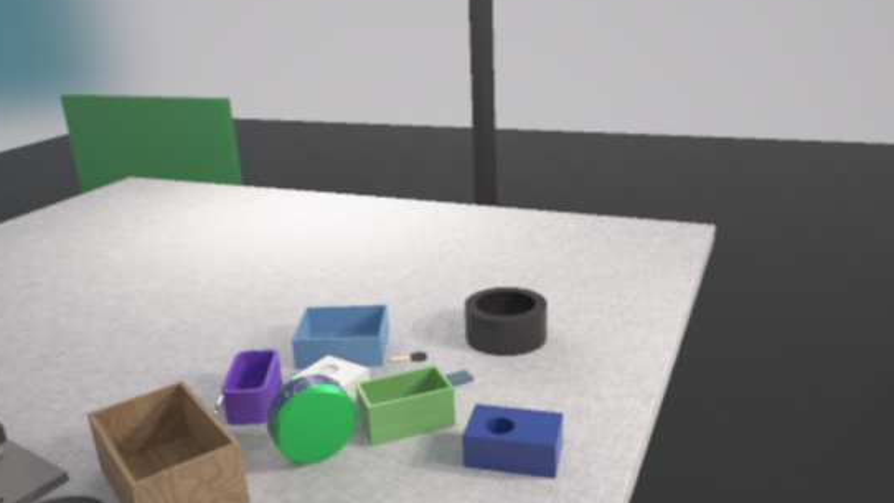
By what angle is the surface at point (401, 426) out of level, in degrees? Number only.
90
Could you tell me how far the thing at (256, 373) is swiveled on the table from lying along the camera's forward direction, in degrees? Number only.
2
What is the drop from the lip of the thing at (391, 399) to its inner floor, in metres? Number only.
0.04
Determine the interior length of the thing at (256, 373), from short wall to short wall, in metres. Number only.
0.09
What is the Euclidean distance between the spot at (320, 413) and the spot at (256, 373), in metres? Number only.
0.20
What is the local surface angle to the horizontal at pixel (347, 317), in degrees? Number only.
90
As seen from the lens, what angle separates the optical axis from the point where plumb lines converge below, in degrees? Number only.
69
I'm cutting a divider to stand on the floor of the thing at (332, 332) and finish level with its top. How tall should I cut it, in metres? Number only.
0.04
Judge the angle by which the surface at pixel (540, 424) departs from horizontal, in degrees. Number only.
0
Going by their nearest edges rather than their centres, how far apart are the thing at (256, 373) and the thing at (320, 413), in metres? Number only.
0.07
